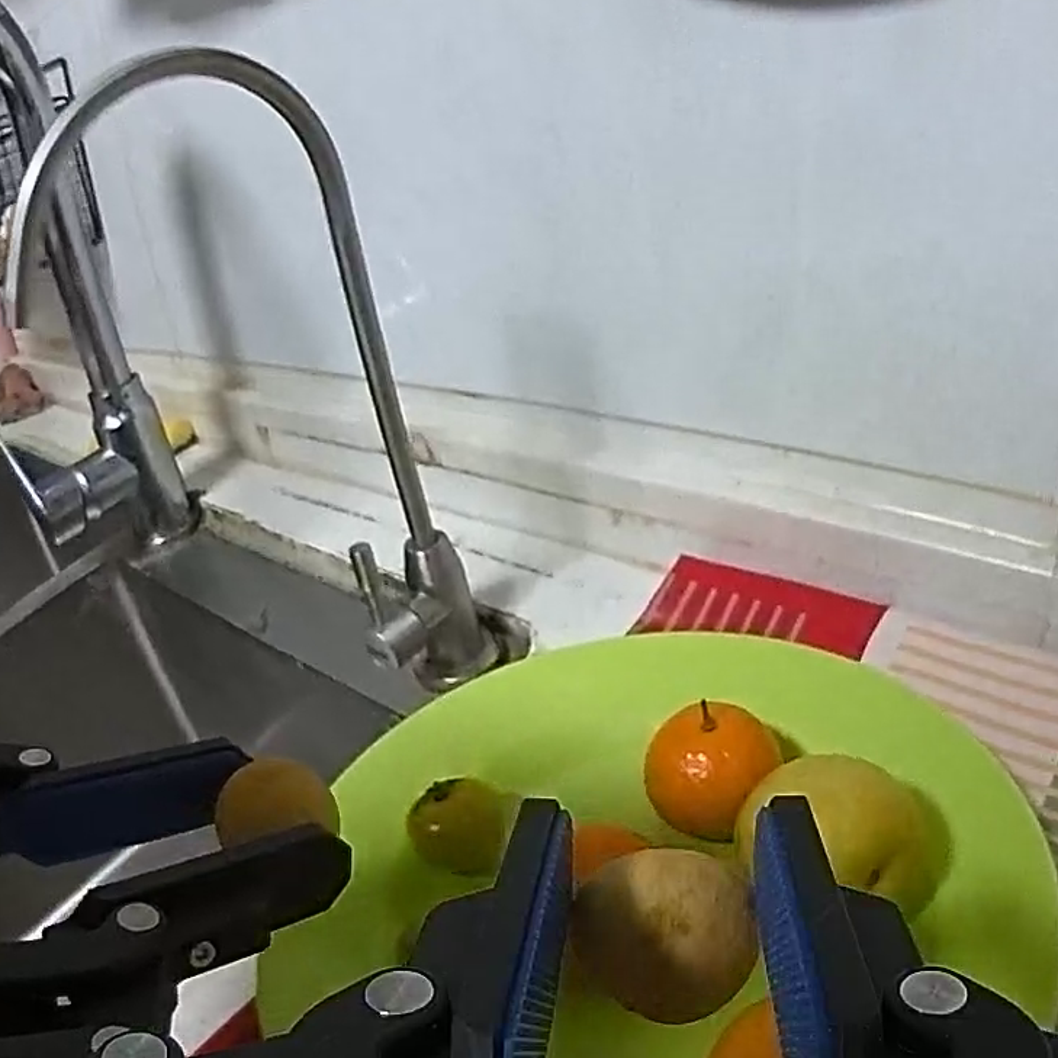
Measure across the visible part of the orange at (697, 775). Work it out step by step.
True span ≈ 3.9 cm
Opposite edges: (667, 821), (743, 709)
Apparent span = √((743 - 667)² + (821 - 709)²) = 135 px
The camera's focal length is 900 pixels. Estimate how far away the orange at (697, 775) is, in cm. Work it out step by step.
Depth = focal length · true span / apparent span = 900 · 3.9 / 135 = 26.0 cm
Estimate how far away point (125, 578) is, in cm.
48.0
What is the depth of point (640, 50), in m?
0.276
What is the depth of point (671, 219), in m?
0.311
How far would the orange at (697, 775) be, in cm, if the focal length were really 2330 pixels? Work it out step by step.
Depth = focal length · true span / apparent span = 2330 · 3.9 / 135 = 67.3 cm
